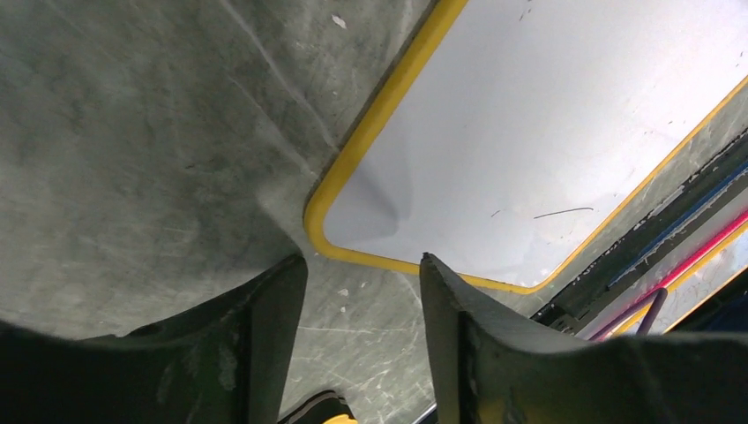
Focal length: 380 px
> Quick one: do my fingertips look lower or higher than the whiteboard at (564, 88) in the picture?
The fingertips are lower in the picture.
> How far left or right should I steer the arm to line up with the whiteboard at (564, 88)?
Should be 86 millimetres right.
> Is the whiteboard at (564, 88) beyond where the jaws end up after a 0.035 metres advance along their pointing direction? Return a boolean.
true
